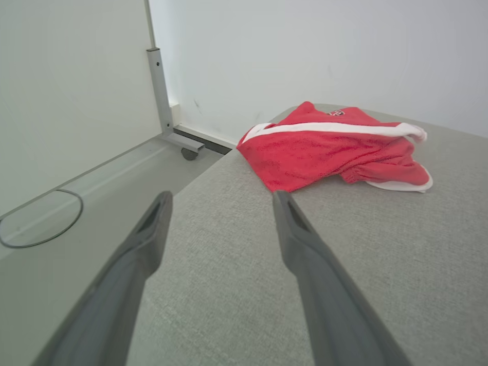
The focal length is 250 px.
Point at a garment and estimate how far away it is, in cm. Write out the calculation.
Pixel: (332, 147)
Opposite edges: (237, 146), (414, 146)
Size in the image = 414 - 237 = 177 px
Actual size ~ 18.9 cm
Depth = focal length * actual size / size in the image = 250 * 18.9 / 177 = 26.7 cm
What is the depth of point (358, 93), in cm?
58.9
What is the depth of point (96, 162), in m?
0.754
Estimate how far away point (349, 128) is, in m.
0.259
